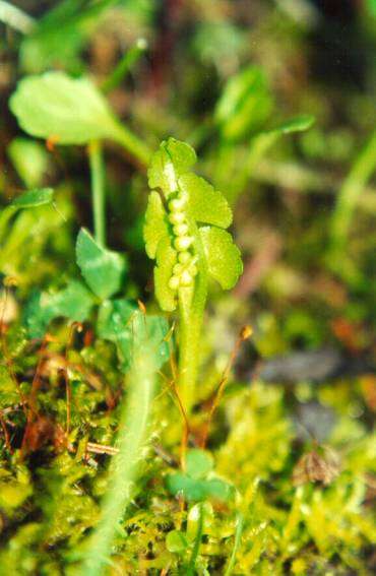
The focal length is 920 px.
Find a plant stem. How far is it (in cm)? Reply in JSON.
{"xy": [192, 327], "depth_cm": 9.8}
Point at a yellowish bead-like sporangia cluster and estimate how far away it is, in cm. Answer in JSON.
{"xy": [182, 244], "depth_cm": 9.4}
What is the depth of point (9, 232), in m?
0.12
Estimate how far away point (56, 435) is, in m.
0.10
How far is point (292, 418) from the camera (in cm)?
11.6
